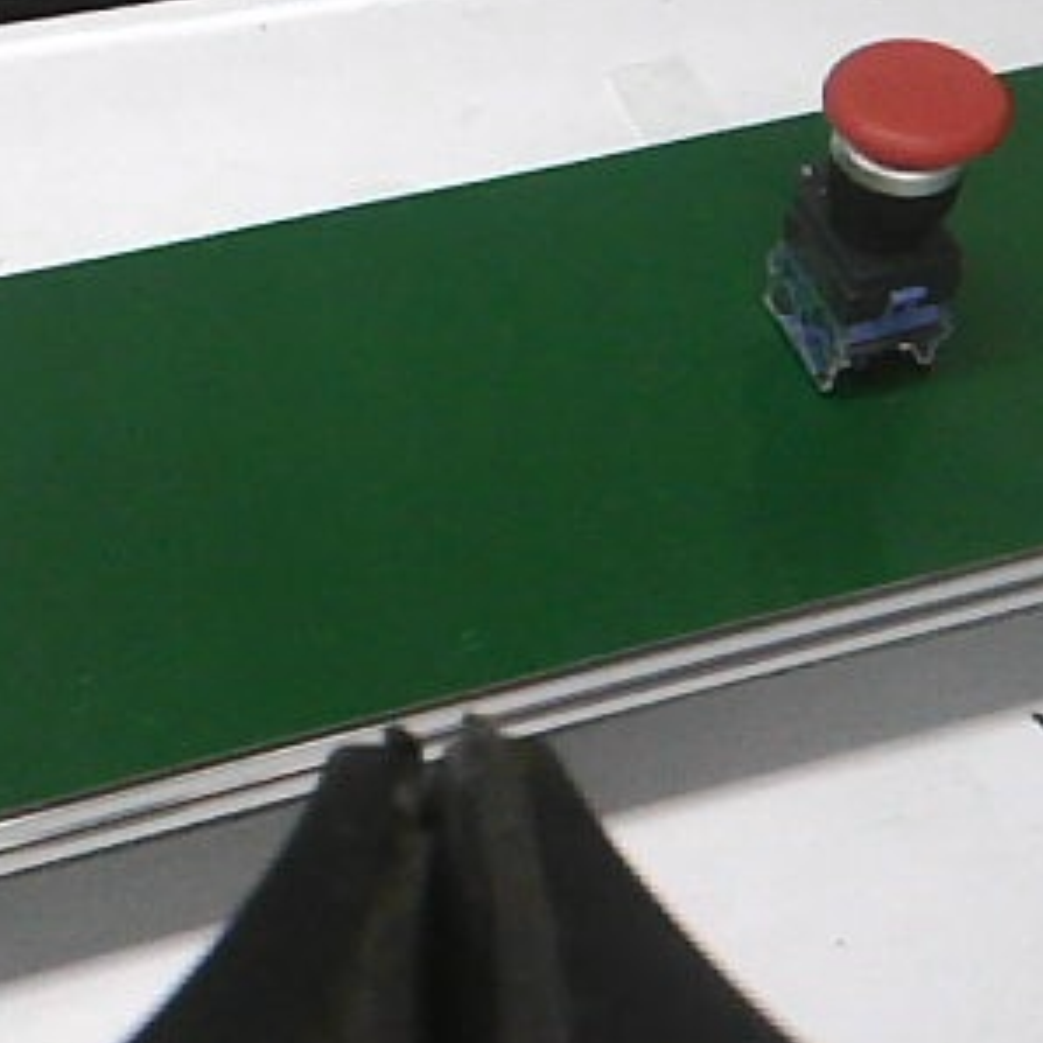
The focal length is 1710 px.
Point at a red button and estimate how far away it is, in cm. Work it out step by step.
Location: (911, 103)
Opposite edges: (827, 105), (1013, 105)
Apparent size = 1013 − 827 = 186 px
Physical size ≈ 3.7 cm
Distance = focal length × physical size / apparent size = 1710 × 3.7 / 186 = 34.0 cm
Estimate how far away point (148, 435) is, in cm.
39.3
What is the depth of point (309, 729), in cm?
34.4
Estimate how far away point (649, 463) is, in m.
0.386
